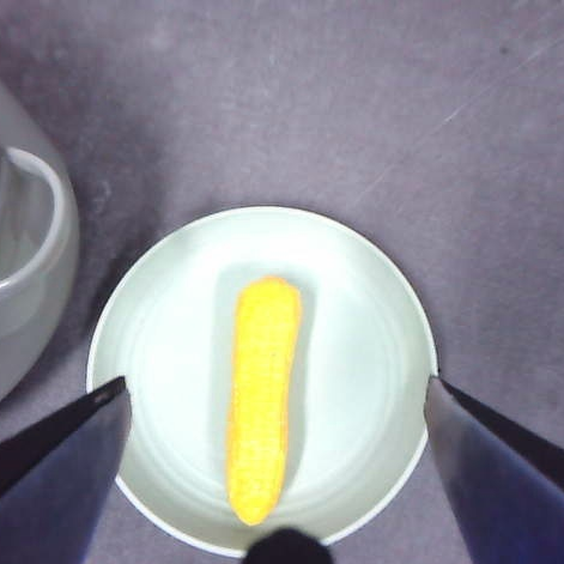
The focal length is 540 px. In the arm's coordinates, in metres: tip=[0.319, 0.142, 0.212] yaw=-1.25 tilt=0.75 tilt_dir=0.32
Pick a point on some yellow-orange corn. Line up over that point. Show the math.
Yellow-orange corn: at (264, 396)
Spot straight below the gripper: (273, 448)
Offset right in the picture ~ -0.006 m
Offset up in the picture ~ 0.026 m
Picture right, in the arm's axes = (cos(yaw), sin(yaw)) = (cos(-1.25), sin(-1.25)) = (0.315, -0.949)
Picture up, in the arm's axes = (-sin(yaw), cos(yaw)) = (0.949, 0.315)
Move = offset right * picture right + offset up * picture up = -0.006 * (0.315, -0.949) + 0.026 * (0.949, 0.315) = (0.023, 0.014) m
Target = tip + move = (0.319, 0.142) + (0.023, 0.014) = (0.342, 0.156) m
Distance to move = sqrt(0.023**2 + 0.014**2) = 0.027 m
Lined up before the move (within 0.02 m)? 0.027 >= 0.02, so no
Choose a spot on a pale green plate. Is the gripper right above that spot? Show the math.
Pale green plate: at (156, 305)
Spot straight below the gripper: (273, 448)
Offset right in the picture ~ -0.075 m
Offset up in the picture ~ 0.086 m
Picture right, in the arm's axes = (cos(yaw), sin(yaw)) = (cos(-1.25), sin(-1.25)) = (0.315, -0.949)
Picture up, in the arm's axes = (-sin(yaw), cos(yaw)) = (0.949, 0.315)
Move = offset right * picture right + offset up * picture up = -0.075 * (0.315, -0.949) + 0.086 * (0.949, 0.315) = (0.058, 0.098) m
Target = tip + move = (0.319, 0.142) + (0.058, 0.098) = (0.377, 0.240) m
Distance to move = sqrt(0.058**2 + 0.098**2) = 0.114 m
Lined up (within 0.02 m)? 0.114 >= 0.02, so no
